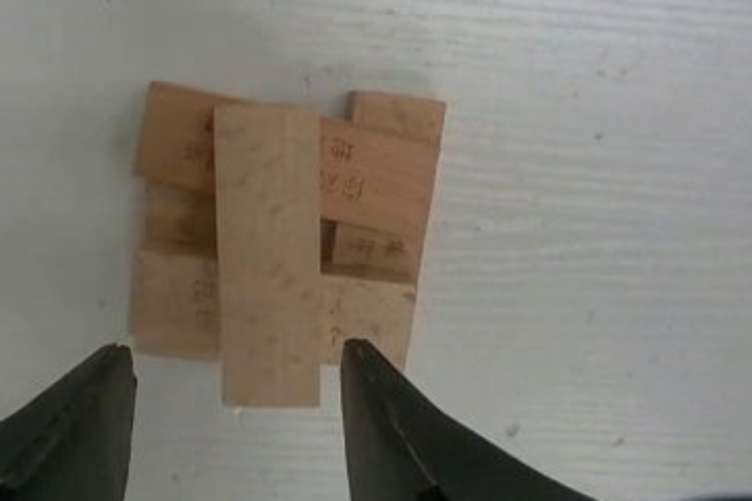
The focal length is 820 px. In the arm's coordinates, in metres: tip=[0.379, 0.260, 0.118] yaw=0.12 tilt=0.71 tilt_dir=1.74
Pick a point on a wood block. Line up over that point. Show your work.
Wood block: pixel (269, 144)
Going straight down, the gripper lands at: (255, 297)
Gap right in the picture ≈ 0.003 m
Gap up in the picture ≈ 0.037 m
Picture right, in the arm's axes = (cos(yaw), sin(yaw)) = (cos(0.12), sin(0.12)) = (0.993, 0.120)
Picture up, in the arm's axes = (-sin(yaw), cos(yaw)) = (-0.120, 0.993)
Move = gap right * picture right + gap up * picture up = 0.003 * (0.993, 0.120) + 0.037 * (-0.120, 0.993) = (-0.001, 0.037) m
Goal = tip + move = (0.379, 0.260) + (-0.001, 0.037) = (0.378, 0.297) m
Length of the move = sqrt((-0.001)^2 + 0.037^2) = 0.037 m
Already lined up (within 0.02 m)? 0.037 >= 0.02, so no
